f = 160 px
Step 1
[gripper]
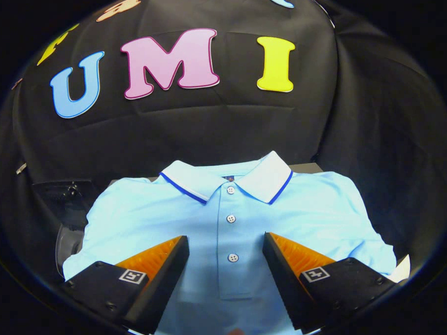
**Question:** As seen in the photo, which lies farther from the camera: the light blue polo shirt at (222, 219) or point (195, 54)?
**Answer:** point (195, 54)

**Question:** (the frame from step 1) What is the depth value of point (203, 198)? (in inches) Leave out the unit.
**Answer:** 7.4

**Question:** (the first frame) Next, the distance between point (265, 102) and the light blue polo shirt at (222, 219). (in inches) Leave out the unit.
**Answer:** 23.2

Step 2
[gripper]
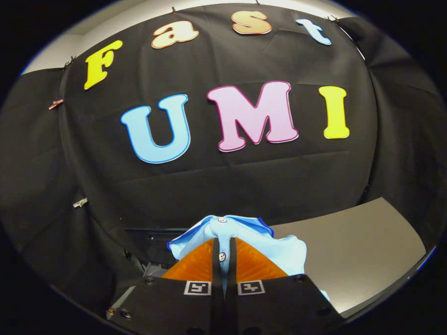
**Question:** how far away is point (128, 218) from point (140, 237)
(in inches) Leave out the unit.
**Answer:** 20.3

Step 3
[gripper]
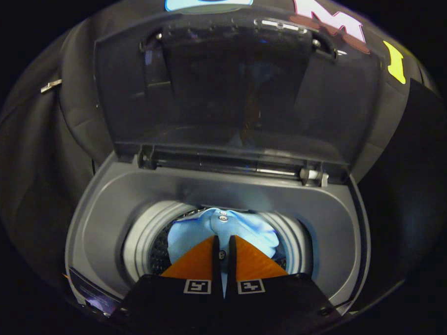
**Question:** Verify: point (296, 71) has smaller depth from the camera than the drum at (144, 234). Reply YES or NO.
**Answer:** YES.

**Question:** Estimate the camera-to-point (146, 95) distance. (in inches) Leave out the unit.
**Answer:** 6.2

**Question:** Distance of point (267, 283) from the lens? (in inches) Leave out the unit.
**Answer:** 2.4

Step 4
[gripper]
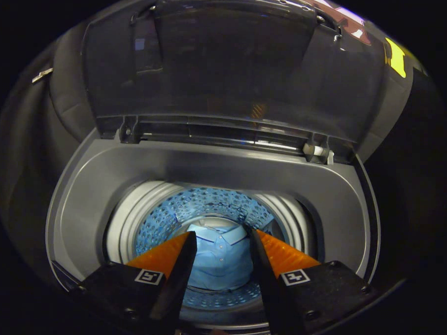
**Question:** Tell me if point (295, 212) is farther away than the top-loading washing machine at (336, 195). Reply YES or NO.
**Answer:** YES.

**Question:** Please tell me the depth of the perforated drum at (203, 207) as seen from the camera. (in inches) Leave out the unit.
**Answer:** 7.8

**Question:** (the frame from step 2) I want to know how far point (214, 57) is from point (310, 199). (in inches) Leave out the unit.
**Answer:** 36.4

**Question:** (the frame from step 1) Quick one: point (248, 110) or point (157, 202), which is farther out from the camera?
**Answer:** point (248, 110)

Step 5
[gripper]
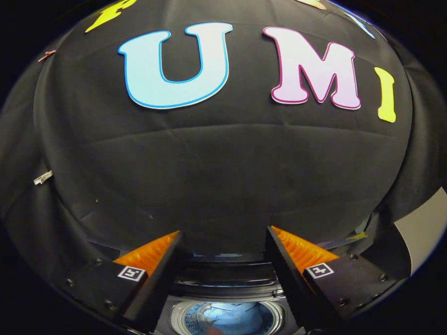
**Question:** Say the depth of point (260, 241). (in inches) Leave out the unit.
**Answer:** 26.7

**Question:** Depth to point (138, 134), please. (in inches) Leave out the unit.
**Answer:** 15.9

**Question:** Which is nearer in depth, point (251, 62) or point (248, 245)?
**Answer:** point (251, 62)

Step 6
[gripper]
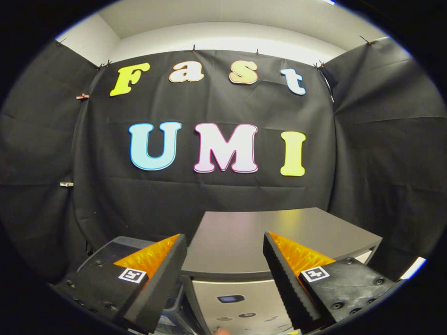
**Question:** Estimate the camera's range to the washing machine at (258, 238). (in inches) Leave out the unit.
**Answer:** 11.5

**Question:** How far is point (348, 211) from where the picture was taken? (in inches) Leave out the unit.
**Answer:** 29.8

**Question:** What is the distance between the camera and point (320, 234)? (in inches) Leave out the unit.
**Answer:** 10.8

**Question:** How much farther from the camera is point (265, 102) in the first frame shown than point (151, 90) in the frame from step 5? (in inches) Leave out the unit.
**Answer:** 9.6

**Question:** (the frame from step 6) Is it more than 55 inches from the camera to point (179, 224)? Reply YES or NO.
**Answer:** NO.

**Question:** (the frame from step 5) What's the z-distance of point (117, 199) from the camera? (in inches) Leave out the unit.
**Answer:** 20.4

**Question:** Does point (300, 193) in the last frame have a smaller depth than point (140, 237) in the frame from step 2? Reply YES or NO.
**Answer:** NO.

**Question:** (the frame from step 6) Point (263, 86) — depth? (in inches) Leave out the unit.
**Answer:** 36.1

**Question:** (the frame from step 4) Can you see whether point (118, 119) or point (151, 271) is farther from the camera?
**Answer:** point (118, 119)

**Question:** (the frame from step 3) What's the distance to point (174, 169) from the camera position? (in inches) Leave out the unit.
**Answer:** 7.9

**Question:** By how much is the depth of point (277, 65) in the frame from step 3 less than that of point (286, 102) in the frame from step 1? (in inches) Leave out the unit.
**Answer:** 18.6

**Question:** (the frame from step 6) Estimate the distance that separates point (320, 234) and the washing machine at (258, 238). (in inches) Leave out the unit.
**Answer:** 5.4

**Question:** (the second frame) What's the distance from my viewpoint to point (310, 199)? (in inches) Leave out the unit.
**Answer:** 30.3

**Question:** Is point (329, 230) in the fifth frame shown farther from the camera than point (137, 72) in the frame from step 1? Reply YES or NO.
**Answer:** YES.

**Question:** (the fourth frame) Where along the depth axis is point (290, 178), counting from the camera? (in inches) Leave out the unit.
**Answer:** 6.7

